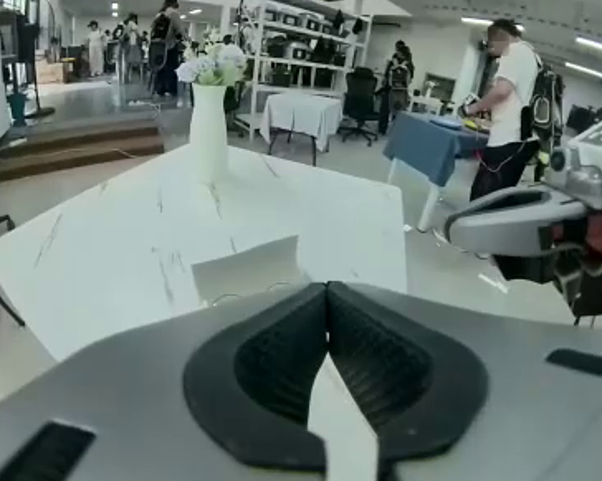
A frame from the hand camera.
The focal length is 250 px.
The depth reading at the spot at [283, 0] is 2.2 metres.
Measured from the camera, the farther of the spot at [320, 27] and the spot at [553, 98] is the spot at [320, 27].
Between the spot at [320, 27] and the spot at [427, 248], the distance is 3.2 metres.
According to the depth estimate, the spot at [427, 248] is 1.7 metres from the camera.
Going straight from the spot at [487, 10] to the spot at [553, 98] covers 4.5 metres.
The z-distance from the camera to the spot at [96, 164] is 2.0 metres.
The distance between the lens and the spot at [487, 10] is 2.6 metres.
